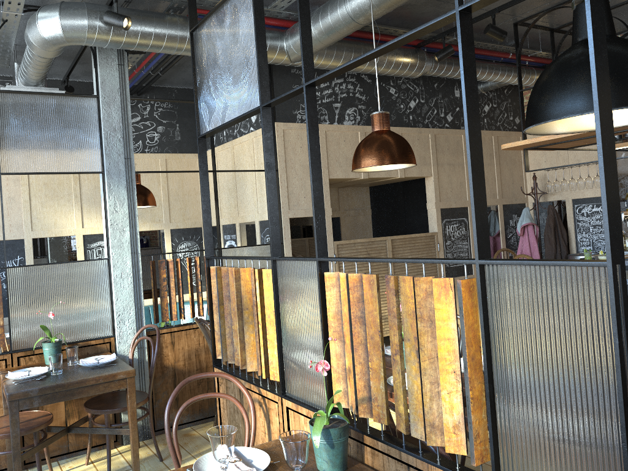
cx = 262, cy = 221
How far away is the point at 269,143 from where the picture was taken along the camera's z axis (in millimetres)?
2360

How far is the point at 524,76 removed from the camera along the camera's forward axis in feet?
19.0

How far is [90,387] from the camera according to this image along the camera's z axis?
3323mm

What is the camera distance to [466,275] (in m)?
1.47

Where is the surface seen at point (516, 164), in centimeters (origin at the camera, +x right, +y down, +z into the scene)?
(309, -70, 657)

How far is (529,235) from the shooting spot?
20.3 ft

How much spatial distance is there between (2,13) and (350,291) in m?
3.28

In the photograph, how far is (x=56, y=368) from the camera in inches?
136

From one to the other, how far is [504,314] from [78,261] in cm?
332

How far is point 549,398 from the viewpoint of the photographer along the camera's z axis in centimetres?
127

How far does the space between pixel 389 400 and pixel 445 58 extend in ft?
10.6

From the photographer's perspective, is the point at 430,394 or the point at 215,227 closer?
the point at 430,394

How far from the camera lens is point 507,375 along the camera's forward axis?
1367 millimetres

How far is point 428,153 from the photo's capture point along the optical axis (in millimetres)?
5855

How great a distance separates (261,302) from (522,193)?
5243 mm

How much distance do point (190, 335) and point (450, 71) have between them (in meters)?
3.51

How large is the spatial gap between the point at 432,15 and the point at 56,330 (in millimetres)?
4049

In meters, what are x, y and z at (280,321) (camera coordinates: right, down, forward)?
(0.08, 0.43, 2.34)

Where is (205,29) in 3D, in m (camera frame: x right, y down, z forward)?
(-0.30, -1.01, 2.85)

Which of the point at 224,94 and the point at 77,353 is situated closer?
the point at 224,94

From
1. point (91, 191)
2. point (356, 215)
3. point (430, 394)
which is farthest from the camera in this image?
point (356, 215)

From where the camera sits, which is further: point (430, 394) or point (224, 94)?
point (224, 94)

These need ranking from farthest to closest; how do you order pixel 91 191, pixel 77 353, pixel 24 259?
1. pixel 91 191
2. pixel 24 259
3. pixel 77 353
